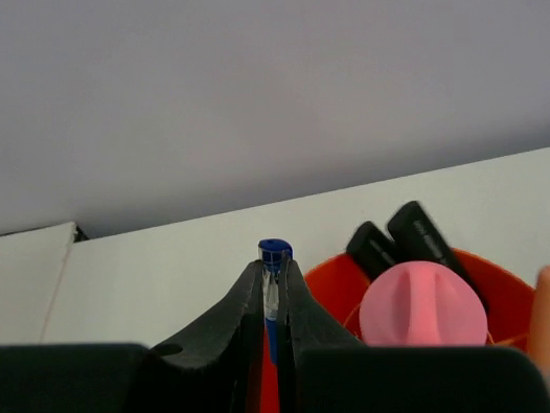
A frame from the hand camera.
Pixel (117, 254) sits 396 millimetres from the camera.
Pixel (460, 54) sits 321 millimetres from the camera.
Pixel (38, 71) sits 318 millimetres from the camera.
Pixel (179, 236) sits 395 millimetres from the camera.
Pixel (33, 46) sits 305 millimetres from the camera.
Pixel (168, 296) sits 350 millimetres from the camera.
